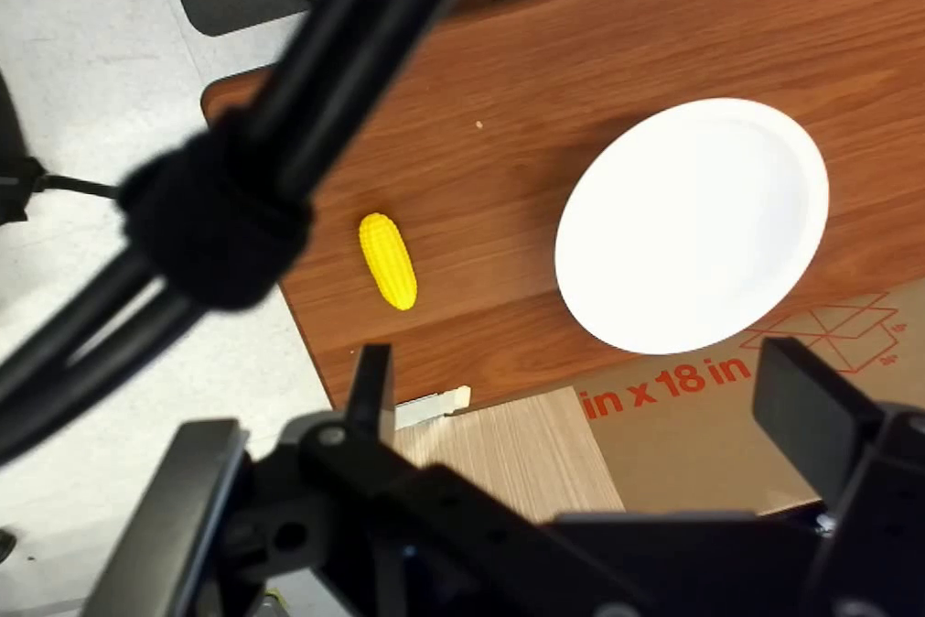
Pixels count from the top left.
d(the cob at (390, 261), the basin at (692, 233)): 0.260 m
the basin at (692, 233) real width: 0.216 m
